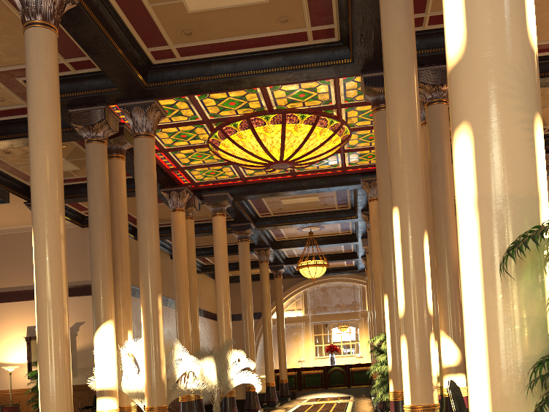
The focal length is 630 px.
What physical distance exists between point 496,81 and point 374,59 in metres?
7.81

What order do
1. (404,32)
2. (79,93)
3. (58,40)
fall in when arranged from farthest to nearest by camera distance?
(79,93) → (58,40) → (404,32)

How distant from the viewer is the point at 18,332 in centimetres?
1924

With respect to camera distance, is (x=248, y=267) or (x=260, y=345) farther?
(x=260, y=345)

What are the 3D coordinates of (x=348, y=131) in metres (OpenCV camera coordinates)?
(1.47, -1.47, 13.43)

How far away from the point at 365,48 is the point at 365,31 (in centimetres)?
48

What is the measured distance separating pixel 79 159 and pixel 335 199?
7.48 metres

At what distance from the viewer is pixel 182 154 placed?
1441 cm

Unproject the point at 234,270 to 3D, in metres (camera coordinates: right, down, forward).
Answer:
(-1.75, 2.85, 28.37)

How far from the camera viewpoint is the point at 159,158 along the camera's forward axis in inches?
573

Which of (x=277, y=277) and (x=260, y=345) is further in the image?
(x=260, y=345)

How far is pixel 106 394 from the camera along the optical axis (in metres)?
9.98

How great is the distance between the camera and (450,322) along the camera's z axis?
952cm

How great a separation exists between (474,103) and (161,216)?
17.5m

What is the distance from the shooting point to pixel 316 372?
27939 mm

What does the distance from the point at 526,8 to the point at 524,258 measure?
968mm

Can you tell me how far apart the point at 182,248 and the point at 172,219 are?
2.47ft

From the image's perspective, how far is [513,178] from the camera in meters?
2.43

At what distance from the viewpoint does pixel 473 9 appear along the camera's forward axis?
264 centimetres

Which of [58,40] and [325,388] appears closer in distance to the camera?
[58,40]

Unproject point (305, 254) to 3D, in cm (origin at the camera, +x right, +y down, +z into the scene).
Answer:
(133, 204, 2717)

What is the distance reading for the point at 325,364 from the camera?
101 ft

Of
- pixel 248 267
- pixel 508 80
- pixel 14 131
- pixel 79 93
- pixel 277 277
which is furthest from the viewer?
pixel 277 277
